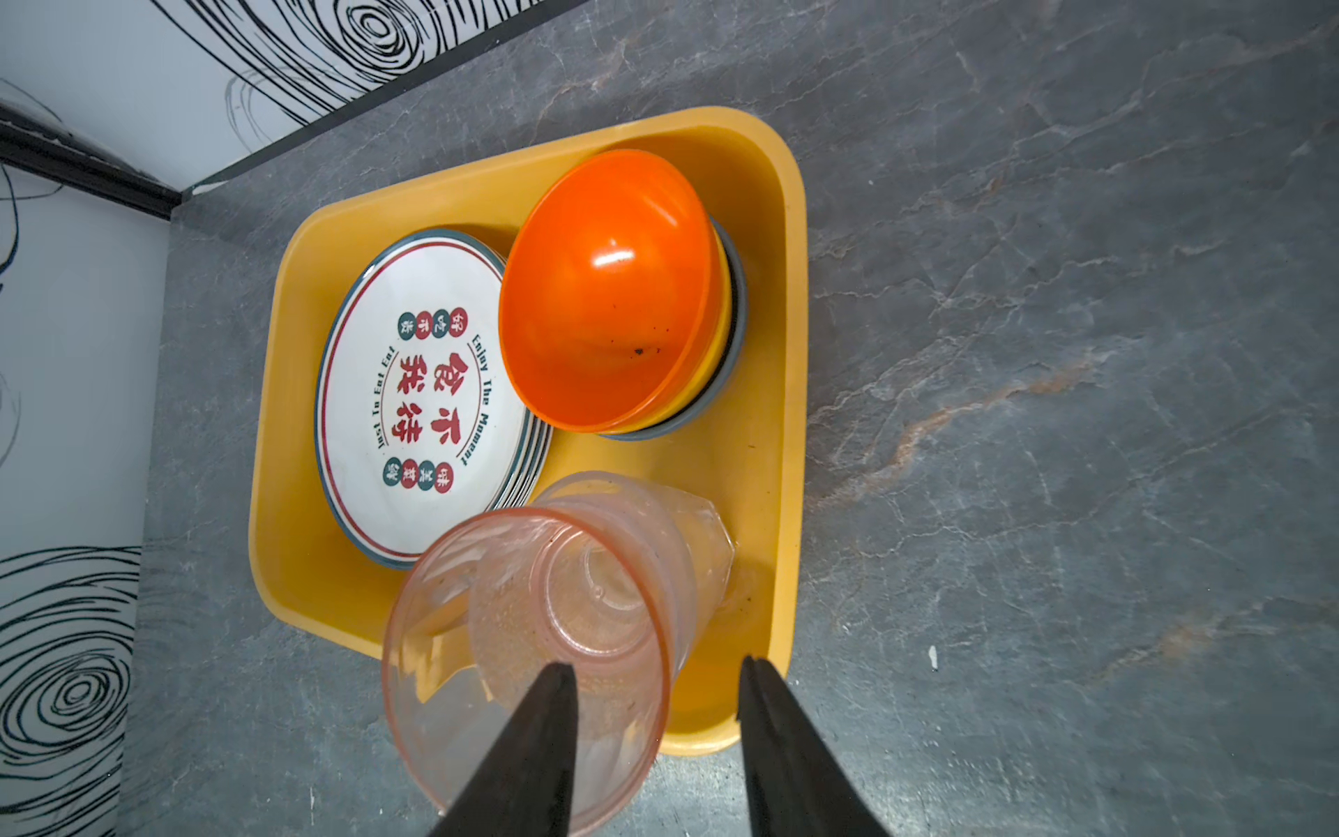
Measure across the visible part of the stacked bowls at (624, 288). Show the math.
True span ≈ 10.9 cm
Endpoints: (609, 435), (639, 150)
Span in pixels = sqrt((639 - 609)^2 + (435 - 150)^2) = 287 px
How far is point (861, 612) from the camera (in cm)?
22.2
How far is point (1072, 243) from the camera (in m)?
0.201
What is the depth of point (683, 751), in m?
0.178
